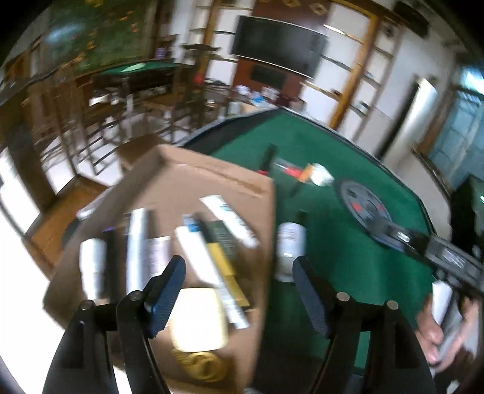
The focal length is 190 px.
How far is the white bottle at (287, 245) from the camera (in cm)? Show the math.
Real size ≈ 3.9 cm
Opposite edges: (276, 245), (305, 247)
Size in pixels = √((305 - 276)² + (247 - 245)²) = 29 px
Distance = focal length · real size / size in pixels = 190 · 3.9 / 29 = 25.6 cm
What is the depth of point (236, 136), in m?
0.464
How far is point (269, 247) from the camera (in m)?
0.215
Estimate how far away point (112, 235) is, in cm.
18.1
